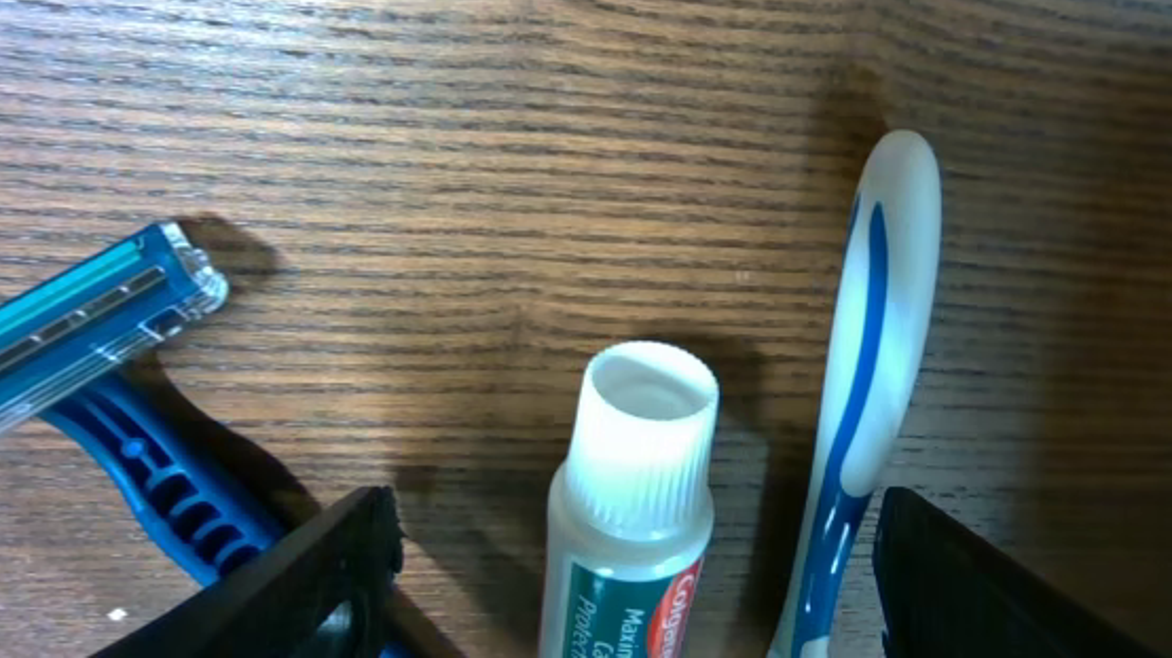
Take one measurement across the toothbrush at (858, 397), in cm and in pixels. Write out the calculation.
Real span ~ 1.1 cm
Edge pixels: (824, 391), (905, 406)
Apparent span = sqrt((905 - 824)**2 + (406 - 391)**2) = 82 px
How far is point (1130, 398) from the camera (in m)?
0.107
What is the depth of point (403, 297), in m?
0.088
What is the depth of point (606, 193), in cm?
8.4
